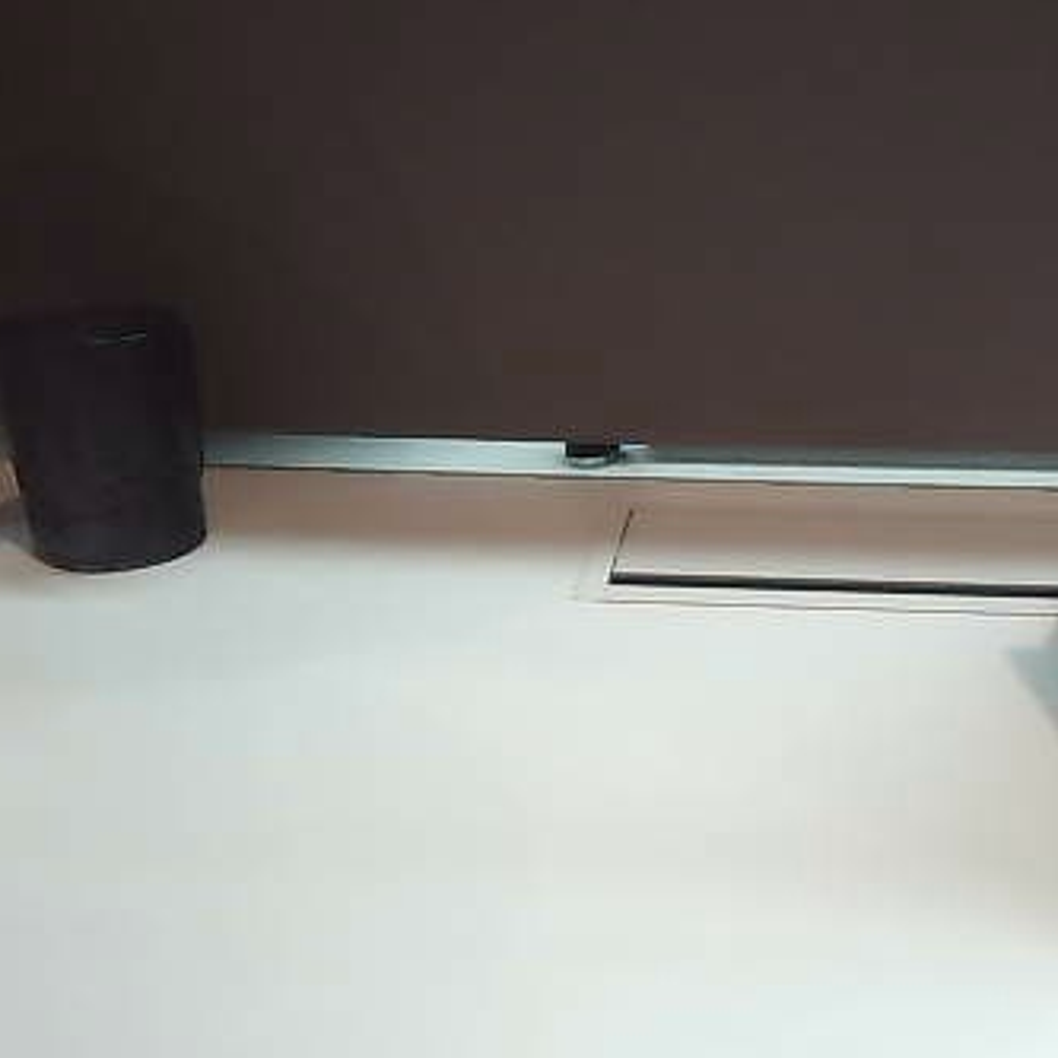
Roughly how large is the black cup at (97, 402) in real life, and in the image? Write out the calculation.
Real size: about 11.1 cm
Endpoints: (86, 308), (118, 566)
Size in the image = sqrt((118 - 86)^2 + (566 - 308)^2) = 260 px
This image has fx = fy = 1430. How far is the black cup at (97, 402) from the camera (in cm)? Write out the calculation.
Depth = focal length * real size / size in the image = 1430 * 11.1 / 260 = 61.0 cm
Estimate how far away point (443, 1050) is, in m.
0.347
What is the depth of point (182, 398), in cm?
63.7
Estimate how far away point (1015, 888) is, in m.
0.409
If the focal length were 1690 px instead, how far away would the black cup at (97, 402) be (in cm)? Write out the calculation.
Depth = focal length * real size / size in the image = 1690 * 11.1 / 260 = 72.2 cm
